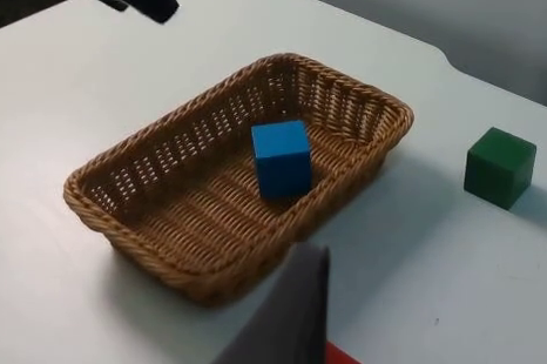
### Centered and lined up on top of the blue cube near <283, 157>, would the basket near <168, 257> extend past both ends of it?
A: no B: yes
B

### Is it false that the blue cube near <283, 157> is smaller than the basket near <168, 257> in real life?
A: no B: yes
A

